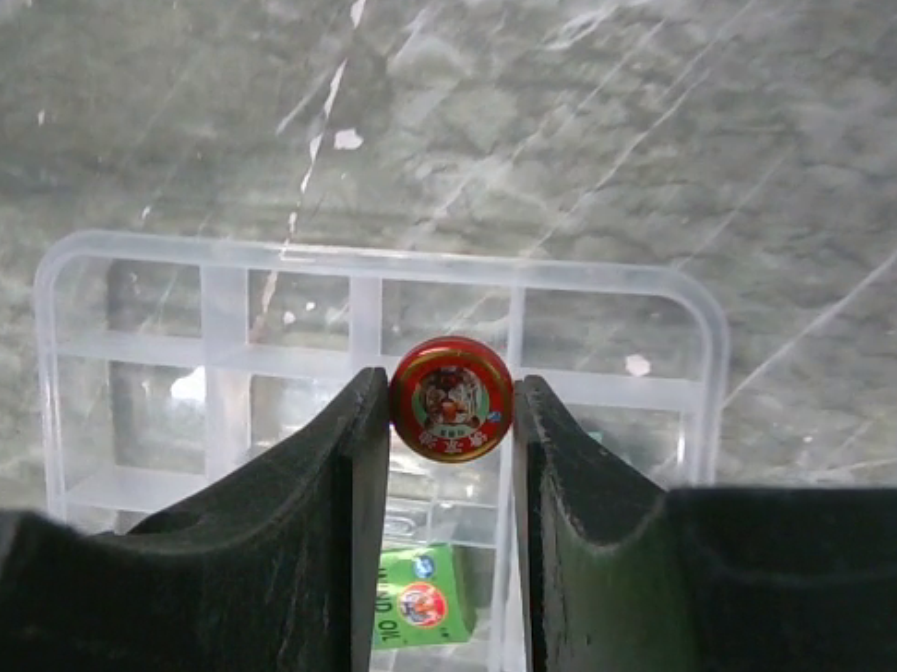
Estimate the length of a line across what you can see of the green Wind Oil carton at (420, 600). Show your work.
Actual size: about 3.1 cm
Edges: (415, 549), (425, 644)
Size in pixels = sqrt((425 - 415)^2 + (644 - 549)^2) = 96 px
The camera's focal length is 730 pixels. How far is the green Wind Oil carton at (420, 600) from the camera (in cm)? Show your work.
Distance from the camera = focal length * actual size / size in pixels = 730 * 3.1 / 96 = 23.6 cm
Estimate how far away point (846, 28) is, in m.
0.197
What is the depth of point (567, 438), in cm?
10.4
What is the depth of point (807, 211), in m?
0.206
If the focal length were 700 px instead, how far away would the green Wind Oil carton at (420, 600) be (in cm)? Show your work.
Distance from the camera = focal length * actual size / size in pixels = 700 * 3.1 / 96 = 22.6 cm
